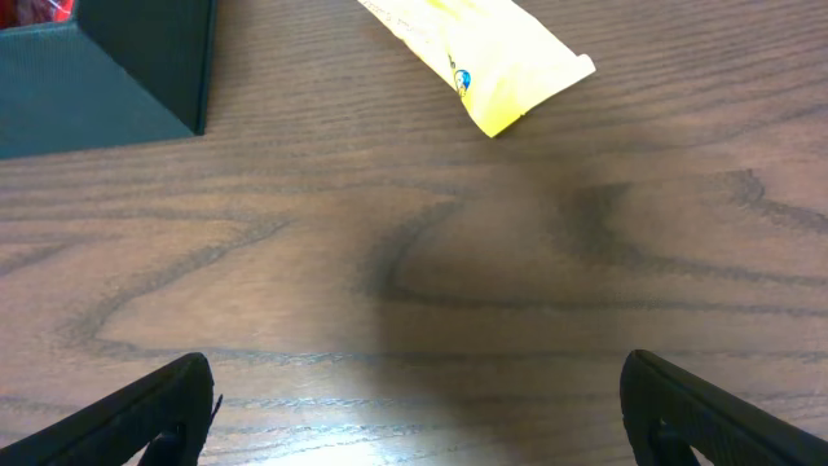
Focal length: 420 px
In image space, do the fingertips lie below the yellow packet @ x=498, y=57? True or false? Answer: true
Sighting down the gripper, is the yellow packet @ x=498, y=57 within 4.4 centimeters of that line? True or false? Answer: false
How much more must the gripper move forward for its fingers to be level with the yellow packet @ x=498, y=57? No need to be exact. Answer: 5 inches
